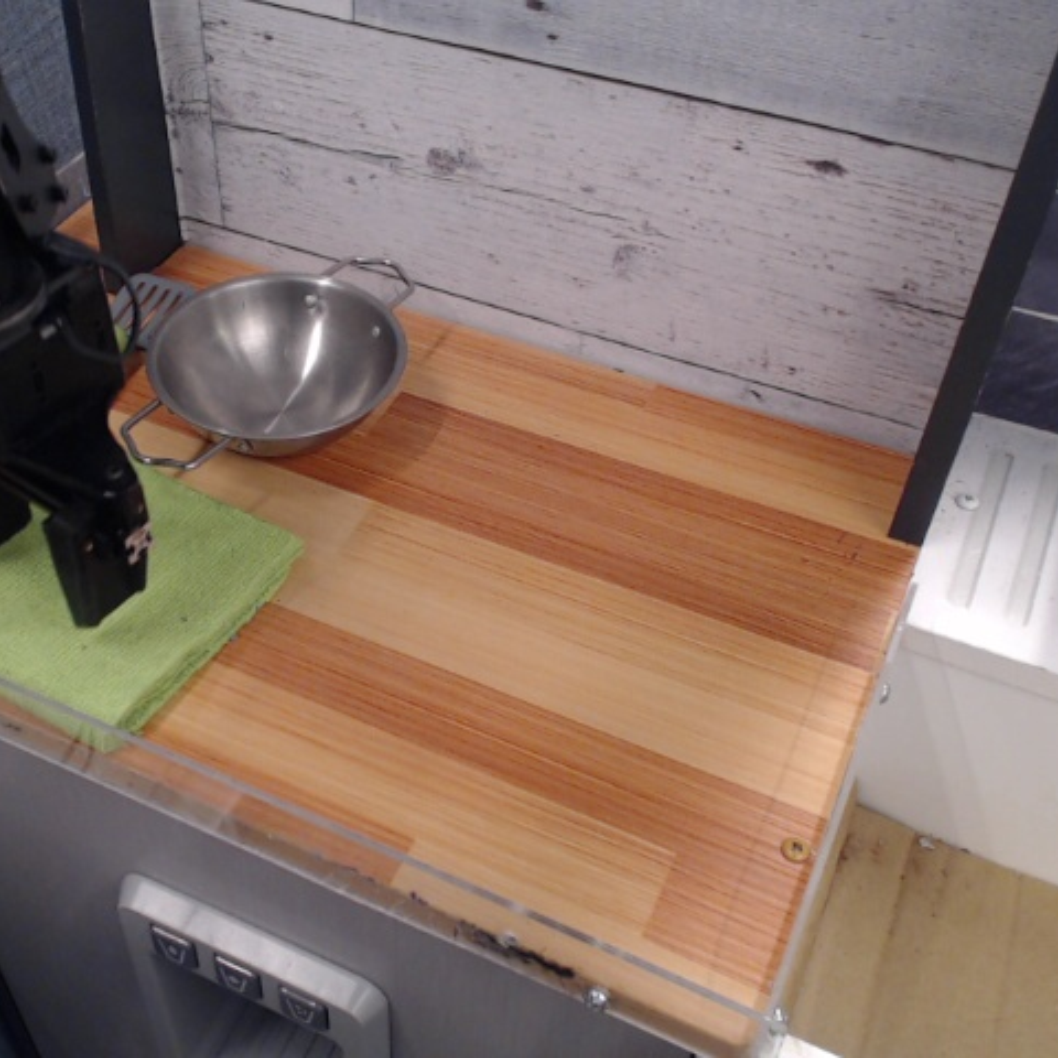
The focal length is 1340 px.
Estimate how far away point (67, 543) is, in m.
0.394
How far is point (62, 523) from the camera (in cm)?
39.1
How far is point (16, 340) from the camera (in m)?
0.373
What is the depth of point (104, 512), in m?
0.394
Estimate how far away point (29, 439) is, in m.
0.393
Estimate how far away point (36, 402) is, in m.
0.389
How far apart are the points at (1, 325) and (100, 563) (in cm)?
8.0
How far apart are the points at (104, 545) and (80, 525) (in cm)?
1.4
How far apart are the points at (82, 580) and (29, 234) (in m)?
0.106
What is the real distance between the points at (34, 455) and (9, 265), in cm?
5.7
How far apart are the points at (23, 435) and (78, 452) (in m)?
0.017
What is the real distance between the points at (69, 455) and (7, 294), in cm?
5.1
